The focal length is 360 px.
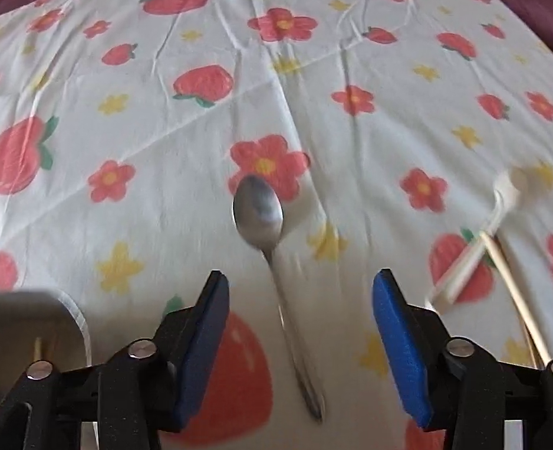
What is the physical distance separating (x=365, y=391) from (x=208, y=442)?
0.086m

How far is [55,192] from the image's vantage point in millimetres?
222

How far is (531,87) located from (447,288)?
27.9cm

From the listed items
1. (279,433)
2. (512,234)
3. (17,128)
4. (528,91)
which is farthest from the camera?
(528,91)

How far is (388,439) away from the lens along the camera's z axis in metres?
0.162

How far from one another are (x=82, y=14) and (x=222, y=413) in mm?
429

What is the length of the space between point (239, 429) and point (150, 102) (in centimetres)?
23.7

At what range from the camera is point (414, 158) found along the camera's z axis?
247 millimetres

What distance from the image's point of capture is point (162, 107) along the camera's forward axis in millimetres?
261

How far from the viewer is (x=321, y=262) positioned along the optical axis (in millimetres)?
209

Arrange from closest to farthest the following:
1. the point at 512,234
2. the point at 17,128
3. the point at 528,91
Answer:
the point at 512,234
the point at 17,128
the point at 528,91

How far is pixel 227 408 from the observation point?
169 mm

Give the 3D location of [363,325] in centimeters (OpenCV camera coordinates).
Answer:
(4.7, 5.6, 19.2)

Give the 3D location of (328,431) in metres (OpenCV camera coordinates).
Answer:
(0.024, 0.107, 0.164)

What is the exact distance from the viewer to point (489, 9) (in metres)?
0.388

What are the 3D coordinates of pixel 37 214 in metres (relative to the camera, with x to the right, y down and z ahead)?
(-0.168, -0.003, 0.214)

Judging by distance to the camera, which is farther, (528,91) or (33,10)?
(33,10)

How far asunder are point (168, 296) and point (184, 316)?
0.105 m

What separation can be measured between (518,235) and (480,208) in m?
0.036

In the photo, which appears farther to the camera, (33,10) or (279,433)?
(33,10)

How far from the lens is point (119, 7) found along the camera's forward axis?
0.337m

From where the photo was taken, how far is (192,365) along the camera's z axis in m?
0.083

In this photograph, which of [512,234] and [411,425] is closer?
[411,425]
